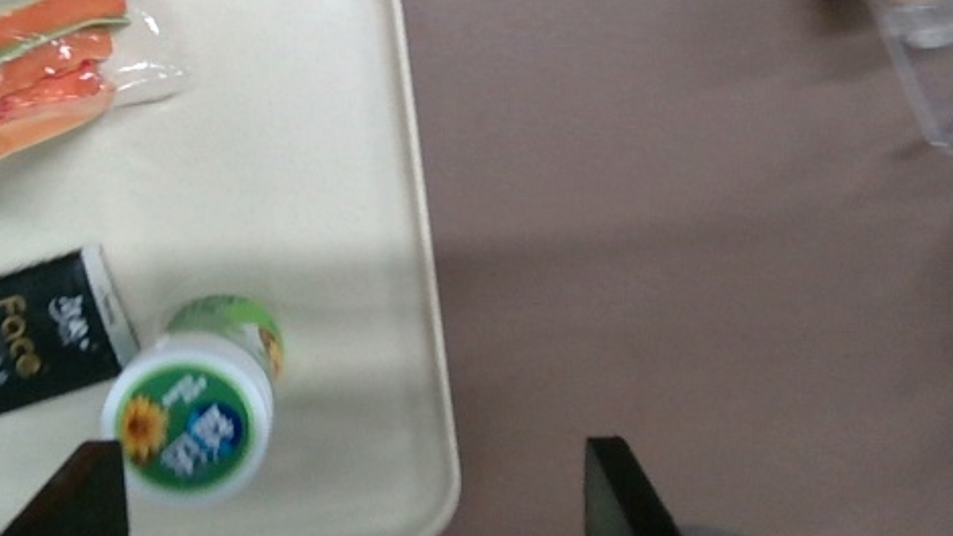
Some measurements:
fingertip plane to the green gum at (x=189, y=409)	0.094 m
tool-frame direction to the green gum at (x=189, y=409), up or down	Down
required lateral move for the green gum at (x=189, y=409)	Left
